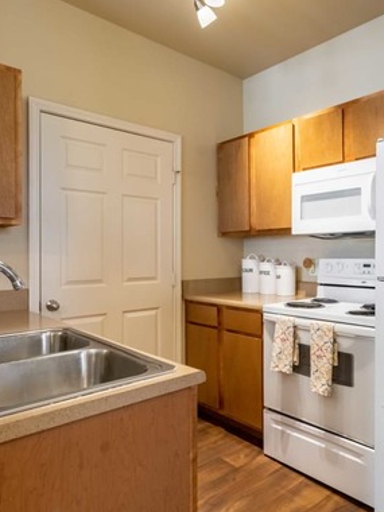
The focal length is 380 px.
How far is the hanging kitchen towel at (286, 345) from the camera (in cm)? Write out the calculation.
Edge pixels: (287, 317), (283, 373)
Real span: about 31.0 cm
Span in pixels = sqrt((287 - 283)^2 + (373 - 317)^2) = 56 px
Depth = focal length * real span / span in pixels = 380 * 31.0 / 56 = 210.4 cm
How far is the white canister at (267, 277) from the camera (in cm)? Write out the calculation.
Edge pixels: (267, 259), (267, 294)
Real span: about 27.2 cm
Span in pixels = 294 - 259 = 35 px
Depth = focal length * real span / span in pixels = 380 * 27.2 / 35 = 295.3 cm
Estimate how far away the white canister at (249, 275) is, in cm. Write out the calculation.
Edge pixels: (250, 253), (250, 293)
Real span: about 32.3 cm
Span in pixels = 293 - 253 = 40 px
Depth = focal length * real span / span in pixels = 380 * 32.3 / 40 = 306.8 cm
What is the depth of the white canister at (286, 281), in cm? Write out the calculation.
Edge pixels: (286, 262), (286, 297)
Real span: about 25.8 cm
Span in pixels = 297 - 262 = 35 px
Depth = focal length * real span / span in pixels = 380 * 25.8 / 35 = 280.1 cm
